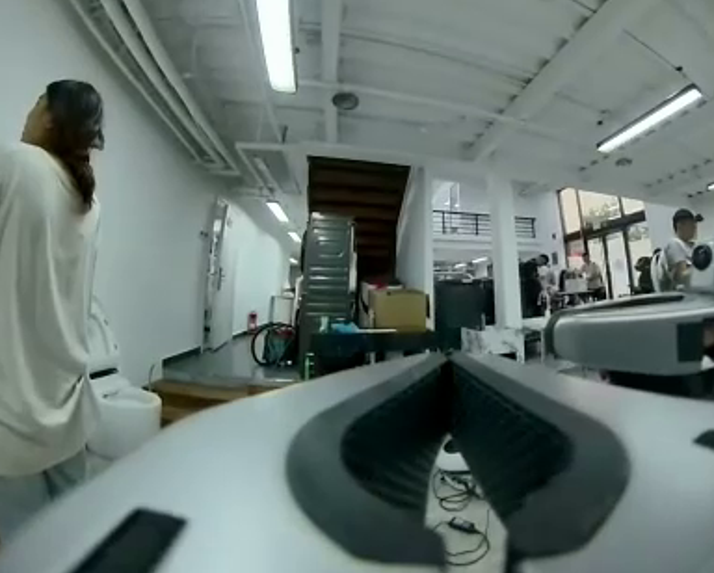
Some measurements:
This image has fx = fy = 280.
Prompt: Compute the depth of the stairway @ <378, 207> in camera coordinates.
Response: Approximately 404 cm.

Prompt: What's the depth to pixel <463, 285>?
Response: Estimated at 323 cm.

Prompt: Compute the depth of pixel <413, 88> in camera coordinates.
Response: 205 cm or so.

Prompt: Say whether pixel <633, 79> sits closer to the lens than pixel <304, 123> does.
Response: Yes.

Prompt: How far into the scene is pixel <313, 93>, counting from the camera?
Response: The camera is 226 cm from pixel <313, 93>.

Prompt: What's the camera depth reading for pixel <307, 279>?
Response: Pixel <307, 279> sits about 307 cm away.

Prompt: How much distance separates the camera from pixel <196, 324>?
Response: 381 cm or so.

